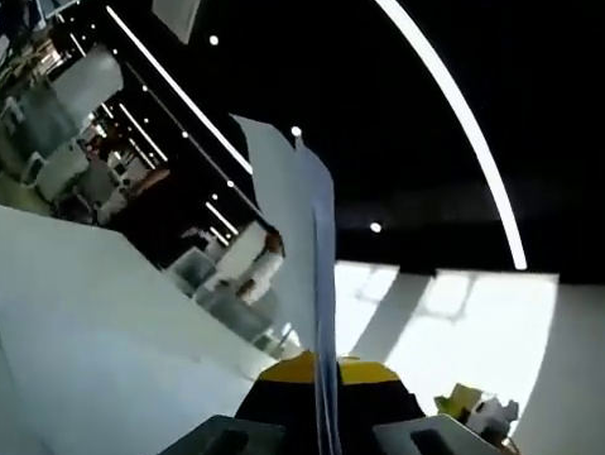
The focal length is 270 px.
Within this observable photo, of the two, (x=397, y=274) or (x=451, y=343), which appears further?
(x=397, y=274)

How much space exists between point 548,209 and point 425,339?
2000 mm

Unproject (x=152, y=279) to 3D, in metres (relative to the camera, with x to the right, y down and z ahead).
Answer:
(-0.434, 0.147, 0.668)

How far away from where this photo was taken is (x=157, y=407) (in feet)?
0.516

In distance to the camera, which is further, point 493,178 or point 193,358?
point 493,178

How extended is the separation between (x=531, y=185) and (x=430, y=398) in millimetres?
2303

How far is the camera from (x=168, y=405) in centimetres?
17.5

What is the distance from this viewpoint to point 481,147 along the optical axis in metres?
1.512

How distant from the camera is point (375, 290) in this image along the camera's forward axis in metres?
3.920

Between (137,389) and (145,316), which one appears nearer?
(137,389)

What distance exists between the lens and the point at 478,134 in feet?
4.807

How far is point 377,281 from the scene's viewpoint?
4070 millimetres

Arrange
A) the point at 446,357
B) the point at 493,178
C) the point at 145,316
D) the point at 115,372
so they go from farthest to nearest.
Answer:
the point at 446,357 > the point at 493,178 > the point at 145,316 > the point at 115,372

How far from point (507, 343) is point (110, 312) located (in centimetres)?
293.4

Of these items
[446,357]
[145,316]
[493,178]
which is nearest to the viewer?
[145,316]

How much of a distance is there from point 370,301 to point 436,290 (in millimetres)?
1051

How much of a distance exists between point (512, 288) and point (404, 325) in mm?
1426

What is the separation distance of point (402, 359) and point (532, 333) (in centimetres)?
152.5

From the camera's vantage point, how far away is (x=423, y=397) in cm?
210.6

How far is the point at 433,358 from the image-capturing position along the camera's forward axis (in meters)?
2.393

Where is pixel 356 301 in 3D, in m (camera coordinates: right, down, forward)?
(0.848, 1.166, 4.033)

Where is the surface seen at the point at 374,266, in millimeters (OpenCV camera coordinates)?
(1226, 659, 4407)

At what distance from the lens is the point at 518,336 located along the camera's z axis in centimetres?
179.6
